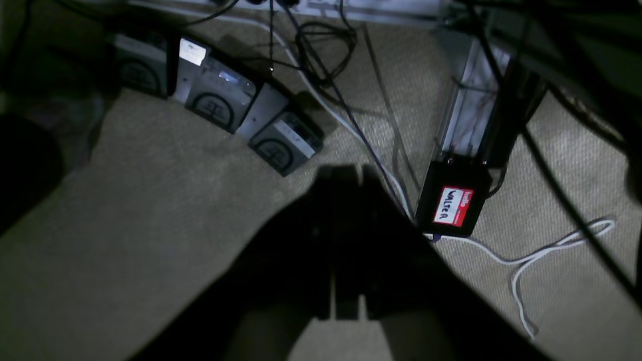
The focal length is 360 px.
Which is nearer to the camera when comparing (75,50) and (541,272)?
(75,50)

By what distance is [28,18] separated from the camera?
0.579 metres

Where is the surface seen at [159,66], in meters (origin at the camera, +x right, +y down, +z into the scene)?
(-0.244, -0.173, 0.569)

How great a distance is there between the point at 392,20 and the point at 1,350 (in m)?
1.450

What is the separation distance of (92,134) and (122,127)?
6.4cm

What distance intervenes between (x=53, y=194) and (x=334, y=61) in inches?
25.96

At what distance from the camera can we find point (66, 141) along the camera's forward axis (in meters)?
0.624

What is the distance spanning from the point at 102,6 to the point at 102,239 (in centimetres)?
51.3

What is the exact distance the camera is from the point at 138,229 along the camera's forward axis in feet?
2.661

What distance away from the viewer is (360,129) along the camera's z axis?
0.652 metres

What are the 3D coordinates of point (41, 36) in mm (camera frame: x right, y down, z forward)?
(-433, -224, 588)

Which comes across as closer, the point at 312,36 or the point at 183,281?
the point at 312,36

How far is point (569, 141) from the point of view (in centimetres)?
67.5

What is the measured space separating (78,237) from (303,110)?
0.615 metres

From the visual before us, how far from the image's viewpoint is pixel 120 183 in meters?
0.756

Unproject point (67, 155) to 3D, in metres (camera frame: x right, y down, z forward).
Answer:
(-0.427, -0.042, 0.635)

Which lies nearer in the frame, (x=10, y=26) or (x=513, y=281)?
(x=10, y=26)

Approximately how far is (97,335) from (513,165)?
1158 millimetres

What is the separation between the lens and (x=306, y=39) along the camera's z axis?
575 mm

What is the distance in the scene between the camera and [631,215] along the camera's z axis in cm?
73.4

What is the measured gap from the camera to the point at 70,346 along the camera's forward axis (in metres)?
1.074
